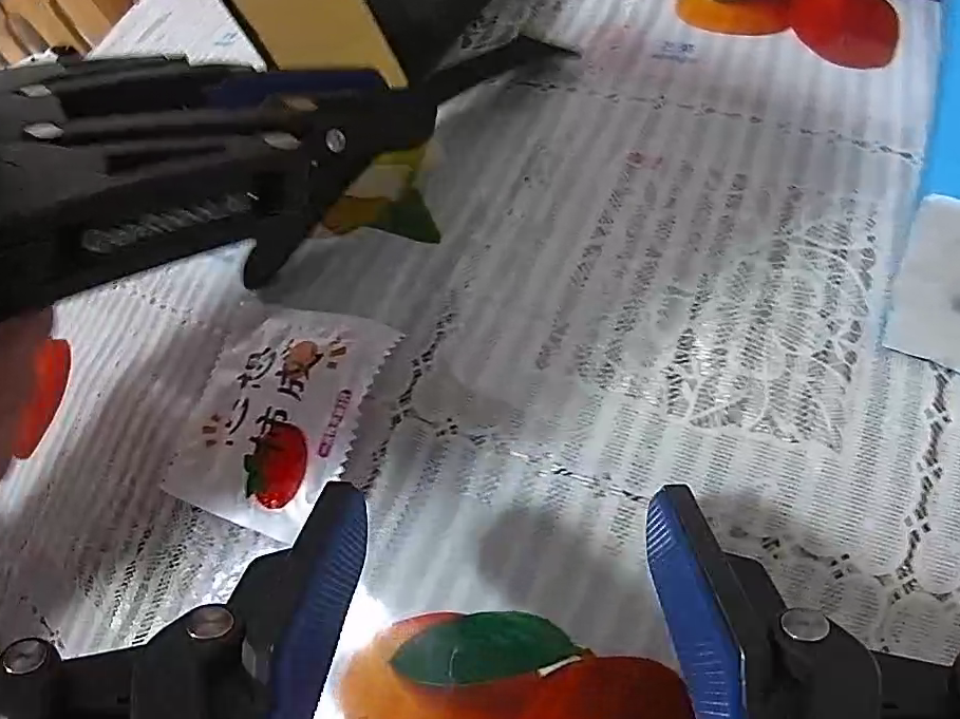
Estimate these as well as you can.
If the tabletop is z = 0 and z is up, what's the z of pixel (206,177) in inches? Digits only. 3.1
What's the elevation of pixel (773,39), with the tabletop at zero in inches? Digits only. 0.0
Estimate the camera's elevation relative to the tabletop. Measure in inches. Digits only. 5.5
